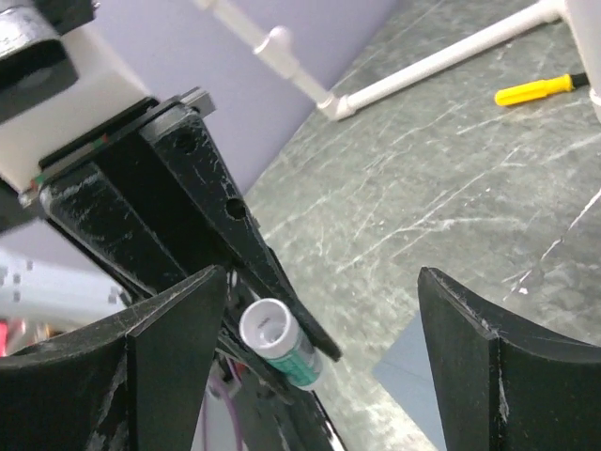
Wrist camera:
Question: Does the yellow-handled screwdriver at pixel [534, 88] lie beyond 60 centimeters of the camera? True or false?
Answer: false

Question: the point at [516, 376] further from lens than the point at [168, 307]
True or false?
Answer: false

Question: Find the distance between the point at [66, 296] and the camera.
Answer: 45.9 centimeters from the camera.

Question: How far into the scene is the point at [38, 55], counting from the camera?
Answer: Estimated at 11.9 centimeters.

